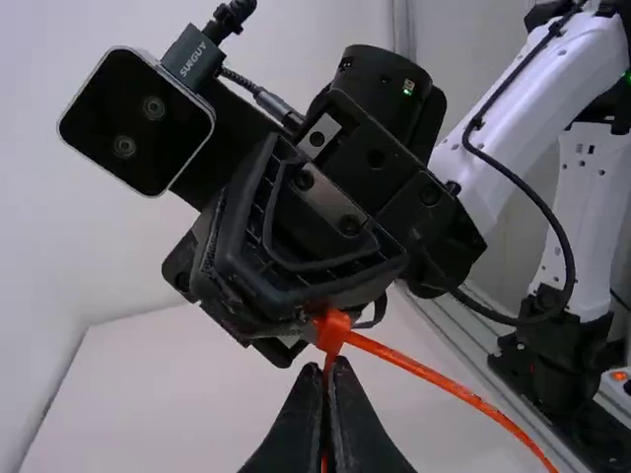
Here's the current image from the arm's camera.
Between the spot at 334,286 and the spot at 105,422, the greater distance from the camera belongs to the spot at 105,422.
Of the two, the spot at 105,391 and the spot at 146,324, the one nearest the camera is the spot at 105,391.
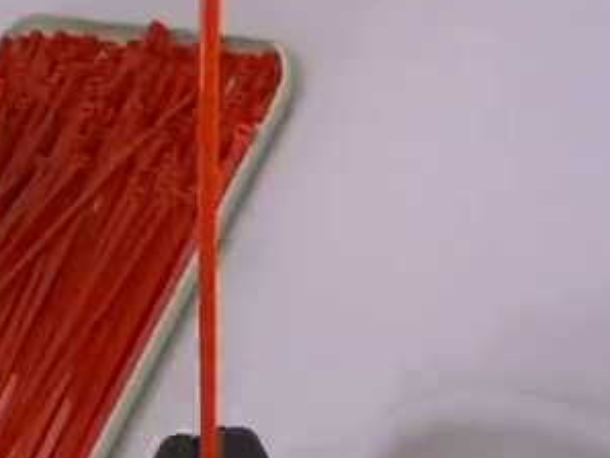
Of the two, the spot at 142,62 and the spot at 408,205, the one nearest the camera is the spot at 408,205.
